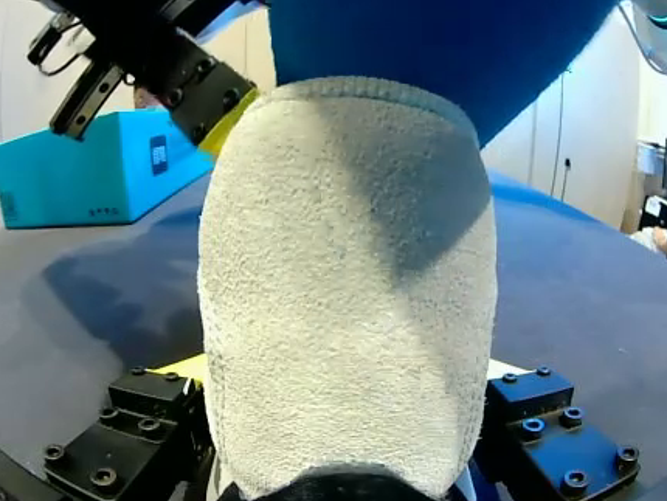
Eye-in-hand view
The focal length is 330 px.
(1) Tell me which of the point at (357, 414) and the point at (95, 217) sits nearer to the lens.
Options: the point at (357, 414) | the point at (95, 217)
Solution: the point at (357, 414)
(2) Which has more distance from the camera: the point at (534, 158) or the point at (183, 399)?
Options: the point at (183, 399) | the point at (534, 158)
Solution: the point at (534, 158)
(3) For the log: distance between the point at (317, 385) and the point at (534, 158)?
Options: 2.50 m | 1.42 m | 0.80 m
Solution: 2.50 m
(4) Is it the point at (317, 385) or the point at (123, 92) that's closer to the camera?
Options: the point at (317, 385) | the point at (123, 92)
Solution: the point at (317, 385)
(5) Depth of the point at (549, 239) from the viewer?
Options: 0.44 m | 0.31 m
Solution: 0.31 m
